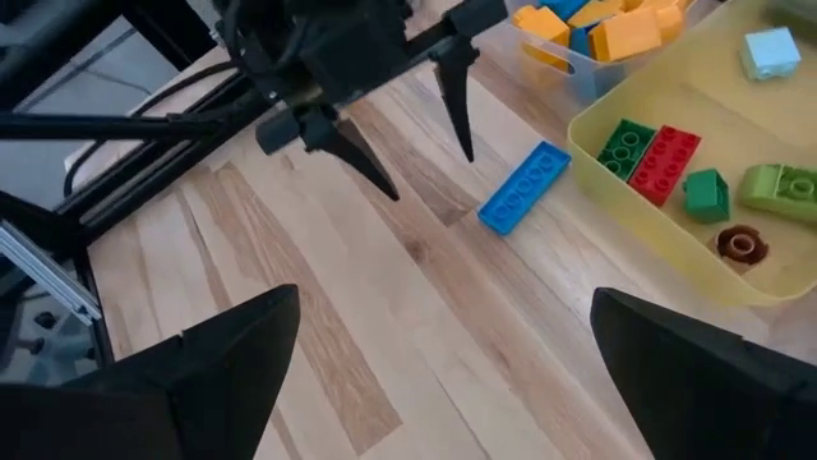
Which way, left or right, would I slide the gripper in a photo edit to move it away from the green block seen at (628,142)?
Left
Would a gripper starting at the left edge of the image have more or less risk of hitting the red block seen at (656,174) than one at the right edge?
Less
